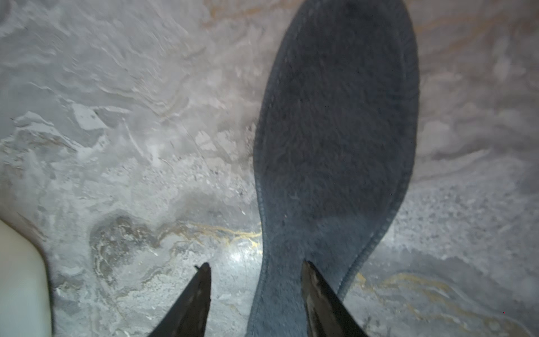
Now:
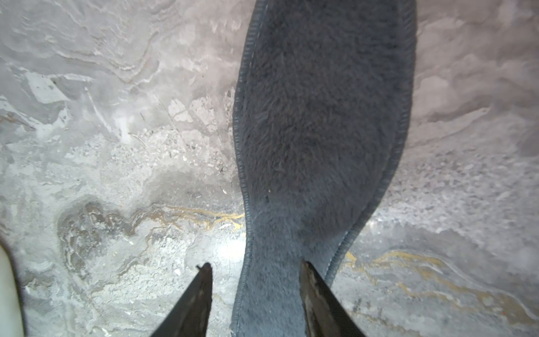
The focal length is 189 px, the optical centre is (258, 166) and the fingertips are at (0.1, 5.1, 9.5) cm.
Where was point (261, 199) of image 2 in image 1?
[278, 223]
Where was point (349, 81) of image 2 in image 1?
[358, 125]
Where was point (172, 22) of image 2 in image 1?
[201, 67]
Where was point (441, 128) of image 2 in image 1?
[444, 165]
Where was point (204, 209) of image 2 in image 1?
[224, 227]
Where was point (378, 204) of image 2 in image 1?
[386, 231]
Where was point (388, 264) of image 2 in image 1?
[396, 286]
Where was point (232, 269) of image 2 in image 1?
[249, 283]
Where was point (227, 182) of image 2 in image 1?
[246, 204]
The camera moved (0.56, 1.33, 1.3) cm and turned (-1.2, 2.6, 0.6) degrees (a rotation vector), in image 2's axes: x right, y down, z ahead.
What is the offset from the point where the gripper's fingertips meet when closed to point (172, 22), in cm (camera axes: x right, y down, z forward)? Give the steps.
Same point in image 1: (201, 67)
Lens distortion: small
Corrected for the turn = (201, 67) rotated by (1.2, -2.6, -0.6) degrees = (190, 61)
Disparity in y = 61 - 22 = 39 px
Pixels from centre = 61 - 166 = -105 px
Depth = (focal length * move down - pixels from centre * move ahead) / disparity = (189 * 1.33 - (-105) * 1.3) / 39 = (251.37 - (-136.5)) / 39 = 387.87 / 39 = 9.9 cm
Right of the camera ≈ -4.5 cm
Down from the camera ≈ -7.1 cm
Offset = (right, down, depth) - fingertips = (-4.5, -7.1, 9.9) - (0.1, 5.1, 9.5) = (-4.6, -12.2, 0.4) cm
If I closed now, would that point be between the fingertips? no
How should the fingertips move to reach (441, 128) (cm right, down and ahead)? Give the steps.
Same point in image 1: (444, 165)
Lens distortion: small
Corrected for the turn = (444, 165) rotated by (1.2, -2.6, -0.6) degrees = (428, 159)
Disparity in y = 159 - 128 = 31 px
Pixels from centre = 159 - 166 = -7 px
Depth = (focal length * move down - pixels from centre * move ahead) / disparity = (189 * 1.33 - (-7) * 1.3) / 31 = (251.37 - (-9.1)) / 31 = 260.47 / 31 = 8.4 cm
Right of the camera = (x - centre x) * depth / focal length = (441 - 258) * 8.4 / 189 = 8.1 cm
Down from the camera = (y - centre y) * depth / focal length = (128 - 166) * 8.4 / 189 = -1.7 cm
Offset = (right, down, depth) - fingertips = (8.1, -1.7, 8.4) - (0.1, 5.1, 9.5) = (8.0, -6.8, -1.1) cm
If I closed now, would that point be between the fingertips? no
